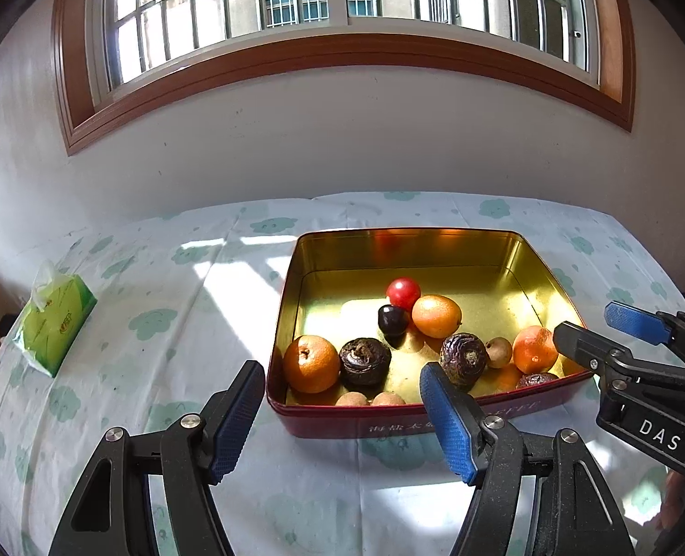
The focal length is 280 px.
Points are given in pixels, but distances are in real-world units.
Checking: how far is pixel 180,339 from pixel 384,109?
0.503 metres.

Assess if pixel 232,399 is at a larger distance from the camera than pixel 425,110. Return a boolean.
False

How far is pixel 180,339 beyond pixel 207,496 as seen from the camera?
0.191 metres.

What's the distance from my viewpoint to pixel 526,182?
0.526 metres.

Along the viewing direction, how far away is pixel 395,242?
0.277 metres.

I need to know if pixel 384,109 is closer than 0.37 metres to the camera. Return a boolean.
False

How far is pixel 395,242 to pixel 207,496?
0.262 metres.

